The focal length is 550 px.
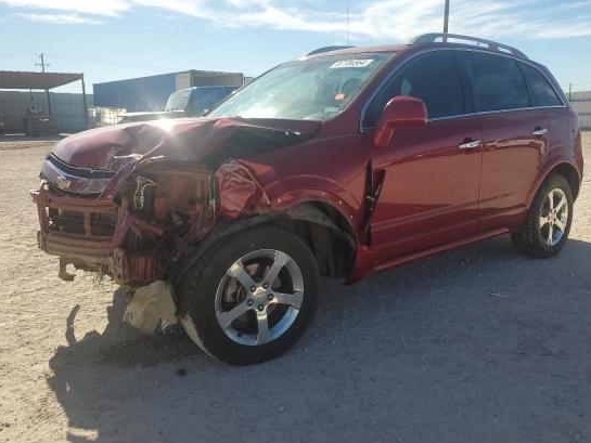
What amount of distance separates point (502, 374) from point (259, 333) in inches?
53.6

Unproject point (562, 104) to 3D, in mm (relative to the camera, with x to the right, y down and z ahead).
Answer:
(2561, -1124, 5195)

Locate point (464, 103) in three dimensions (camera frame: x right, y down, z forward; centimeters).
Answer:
(130, -91, 419)

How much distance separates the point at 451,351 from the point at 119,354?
1974mm

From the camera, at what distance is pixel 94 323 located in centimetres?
375

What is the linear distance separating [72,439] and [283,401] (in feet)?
3.23

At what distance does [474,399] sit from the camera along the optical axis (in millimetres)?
2775

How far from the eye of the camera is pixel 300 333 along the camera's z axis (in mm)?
3318

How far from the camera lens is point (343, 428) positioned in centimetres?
256

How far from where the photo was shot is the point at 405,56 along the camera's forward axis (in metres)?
3.87

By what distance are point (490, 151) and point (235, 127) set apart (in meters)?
2.22

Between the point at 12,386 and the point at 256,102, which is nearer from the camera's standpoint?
the point at 12,386

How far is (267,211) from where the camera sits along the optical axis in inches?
119

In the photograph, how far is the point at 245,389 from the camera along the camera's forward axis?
292cm

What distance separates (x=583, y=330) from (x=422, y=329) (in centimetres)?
104

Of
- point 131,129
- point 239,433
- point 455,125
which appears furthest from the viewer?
point 455,125

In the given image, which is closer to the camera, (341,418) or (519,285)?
(341,418)

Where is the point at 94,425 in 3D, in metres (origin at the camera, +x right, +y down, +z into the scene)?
(-0.94, 0.95, 2.62)

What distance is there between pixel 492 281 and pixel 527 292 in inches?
13.3

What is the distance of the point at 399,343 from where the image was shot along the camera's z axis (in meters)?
3.41

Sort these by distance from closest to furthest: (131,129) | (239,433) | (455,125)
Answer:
(239,433) < (131,129) < (455,125)

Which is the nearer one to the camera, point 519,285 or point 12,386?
point 12,386

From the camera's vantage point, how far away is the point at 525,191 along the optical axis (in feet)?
15.5
